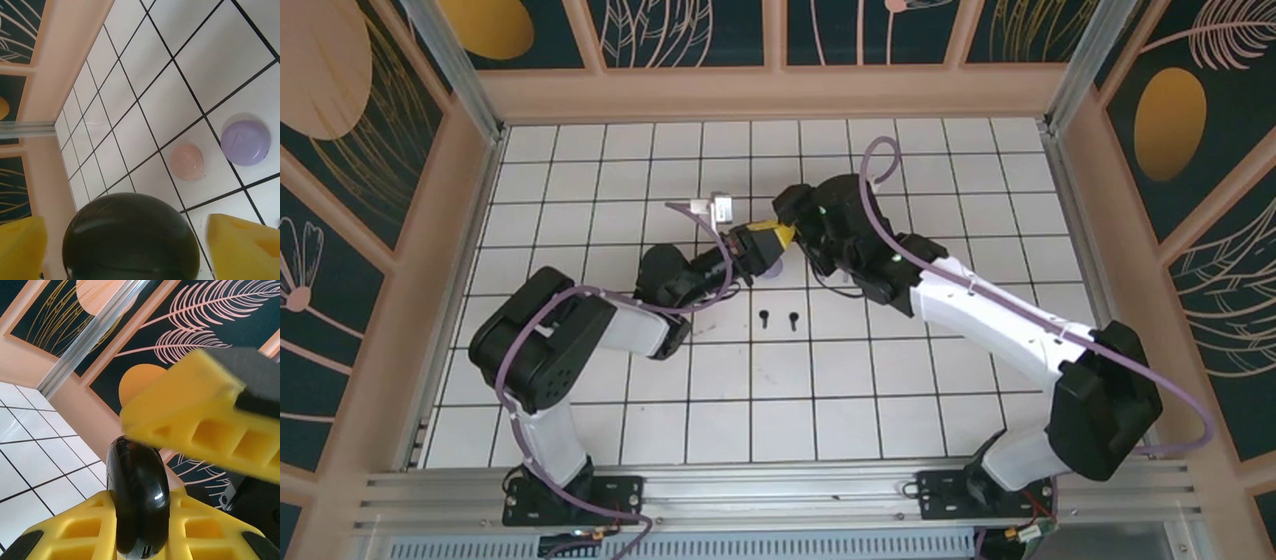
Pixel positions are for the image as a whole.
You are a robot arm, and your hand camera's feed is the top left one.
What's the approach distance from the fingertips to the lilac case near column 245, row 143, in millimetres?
About 145mm.
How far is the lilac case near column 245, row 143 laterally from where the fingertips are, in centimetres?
That's 12.6cm right.
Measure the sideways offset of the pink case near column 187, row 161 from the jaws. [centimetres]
8.5cm right, roughly.
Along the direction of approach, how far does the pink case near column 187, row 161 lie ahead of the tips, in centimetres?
Approximately 19.6cm.
